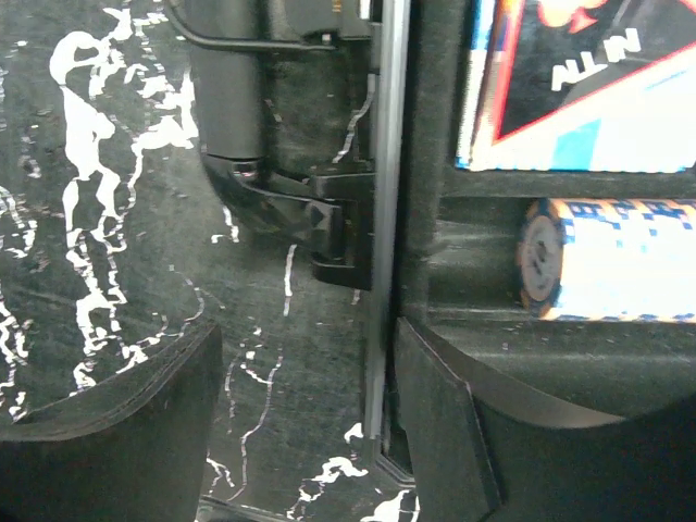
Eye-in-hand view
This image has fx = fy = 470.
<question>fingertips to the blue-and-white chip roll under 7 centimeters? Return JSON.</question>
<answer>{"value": false}</answer>
